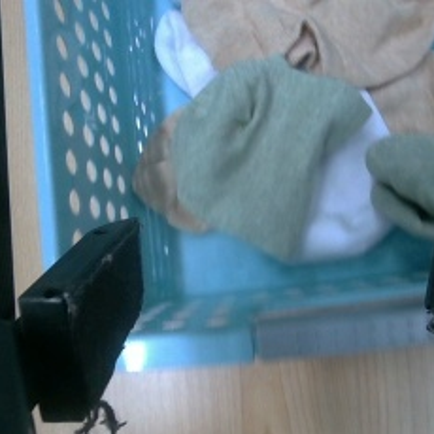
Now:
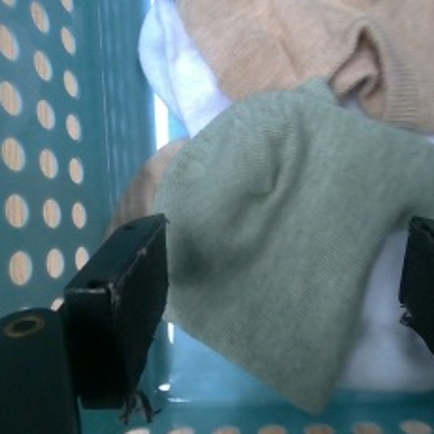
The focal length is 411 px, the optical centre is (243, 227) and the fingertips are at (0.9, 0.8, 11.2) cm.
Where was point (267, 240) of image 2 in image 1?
[249, 152]
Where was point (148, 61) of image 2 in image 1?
[161, 53]
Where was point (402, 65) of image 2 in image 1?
[331, 44]
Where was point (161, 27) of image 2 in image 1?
[171, 28]
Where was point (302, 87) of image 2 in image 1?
[267, 58]
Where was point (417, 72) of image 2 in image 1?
[341, 49]
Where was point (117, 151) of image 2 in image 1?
[141, 118]
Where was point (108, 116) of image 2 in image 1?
[132, 94]
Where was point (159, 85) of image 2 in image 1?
[170, 68]
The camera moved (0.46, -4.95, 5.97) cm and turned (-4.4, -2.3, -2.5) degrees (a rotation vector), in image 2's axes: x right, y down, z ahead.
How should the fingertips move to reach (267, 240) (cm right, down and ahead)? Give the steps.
In image 1: (249, 152)
Lens distortion: small
With the camera's turn undone = (249, 152) rotated by (4.4, 2.3, 2.5) degrees = (270, 119)
Parallax in y = 119 - 240 = -121 px
Pixels from centre = 119 - 227 = -108 px
Depth = (focal length * move down - pixels from centre * move ahead) / parallax = (411 * (-4.95) - (-108) * 5.97) / (-121) = (-2034.45 - (-644.76)) / (-121) = -1389.69 / (-121) = 11.5 cm
Right of the camera = (x - centre x) * depth / focal length = (267 - 243) * 11.5 / 411 = 0.7 cm
Down from the camera = (y - centre y) * depth / focal length = (240 - 227) * 11.5 / 411 = 0.4 cm
From the fingertips = (right, down, depth) - fingertips = (0.7, 0.4, 11.5) - (0.9, 0.8, 11.2) = (-0.2, -0.4, 0.3) cm
Would closing now pinch that exact spot? yes
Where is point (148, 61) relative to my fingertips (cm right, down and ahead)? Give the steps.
In image 1: (161, 53)
Lens distortion: small
With the camera's turn undone = (161, 53) rotated by (4.4, 2.3, 2.5) degrees = (184, 13)
Parallax in y = 13 - 61 = -48 px
Pixels from centre = 13 - 227 = -214 px
Depth = (focal length * move down - pixels from centre * move ahead) / parallax = (411 * (-4.95) - (-214) * 5.97) / (-48) = (-2034.45 - (-1277.58)) / (-48) = -756.87 / (-48) = 15.8 cm
Right of the camera = (x - centre x) * depth / focal length = (148 - 243) * 15.8 / 411 = -3.7 cm
Down from the camera = (y - centre y) * depth / focal length = (61 - 227) * 15.8 / 411 = -6.4 cm
From the fingertips = (right, down, depth) - fingertips = (-3.7, -6.4, 15.8) - (0.9, 0.8, 11.2) = (-4.6, -7.2, 4.6) cm
Would closing now pinch that exact spot? no
